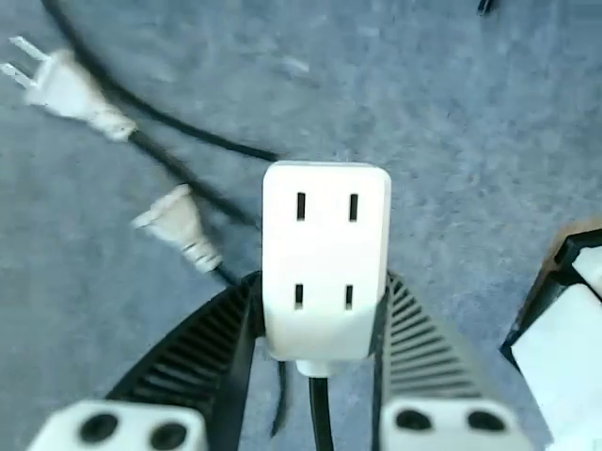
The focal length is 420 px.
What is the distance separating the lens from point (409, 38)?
166 mm

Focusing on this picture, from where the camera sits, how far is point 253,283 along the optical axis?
12.6 cm

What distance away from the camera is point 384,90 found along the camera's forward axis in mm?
174

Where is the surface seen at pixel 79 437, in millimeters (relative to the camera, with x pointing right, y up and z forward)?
(-36, -35, 70)

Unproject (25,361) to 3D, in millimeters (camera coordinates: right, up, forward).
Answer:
(-161, -79, 251)

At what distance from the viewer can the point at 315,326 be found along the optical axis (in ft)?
0.39

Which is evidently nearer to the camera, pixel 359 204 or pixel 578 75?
pixel 359 204

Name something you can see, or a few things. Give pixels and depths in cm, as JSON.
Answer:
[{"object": "white outlet block", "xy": [324, 254], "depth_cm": 11.4}]

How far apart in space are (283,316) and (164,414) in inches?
1.92

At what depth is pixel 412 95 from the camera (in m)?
0.17

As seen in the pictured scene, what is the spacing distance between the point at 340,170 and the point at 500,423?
64mm

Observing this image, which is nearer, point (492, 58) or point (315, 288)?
point (315, 288)

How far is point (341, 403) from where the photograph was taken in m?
0.24

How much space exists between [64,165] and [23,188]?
0.086 feet

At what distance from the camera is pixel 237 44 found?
17.3 centimetres

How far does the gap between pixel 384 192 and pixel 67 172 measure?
16.2cm

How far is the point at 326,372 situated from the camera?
127 millimetres
